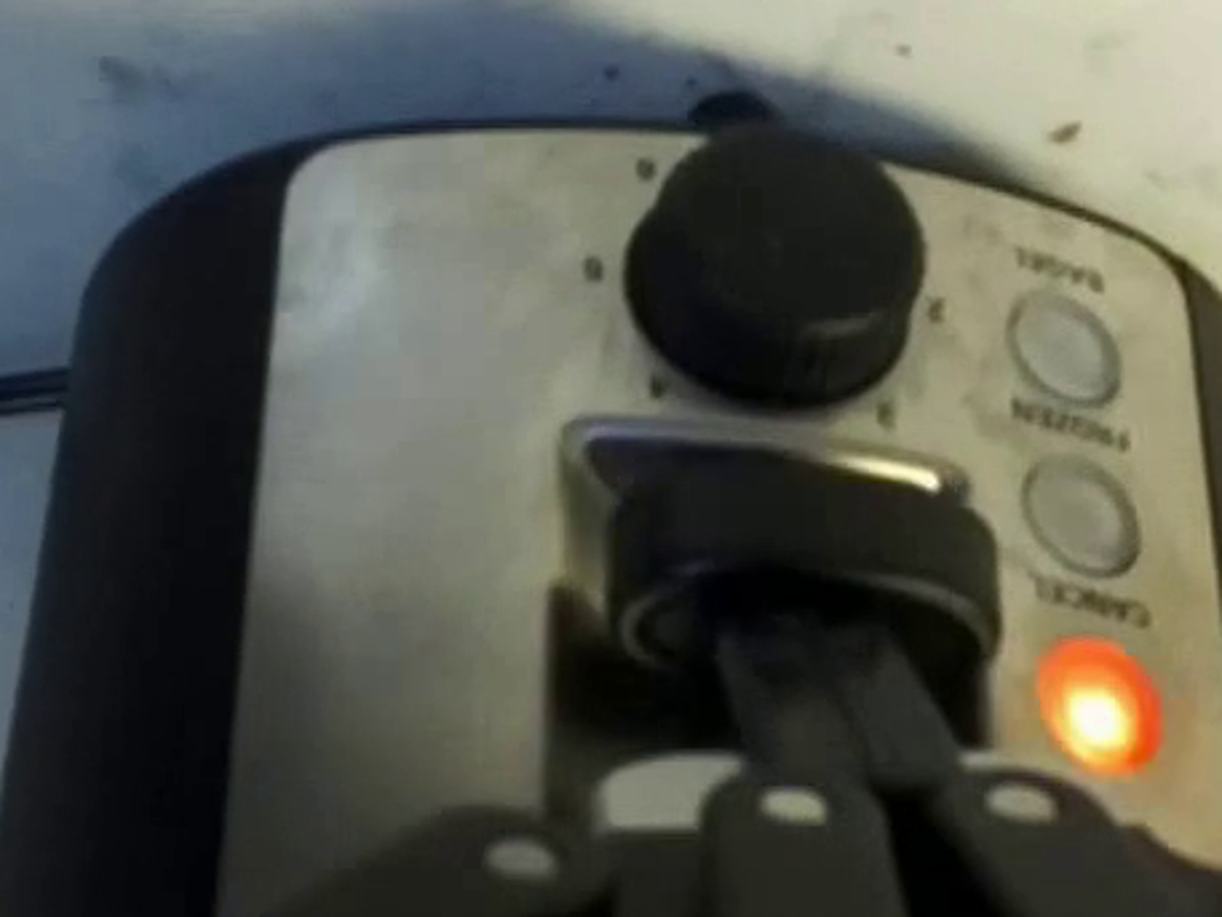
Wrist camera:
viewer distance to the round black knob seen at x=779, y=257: 19 cm
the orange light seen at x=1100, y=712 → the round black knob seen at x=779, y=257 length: 5 cm
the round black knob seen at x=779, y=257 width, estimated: 3 cm
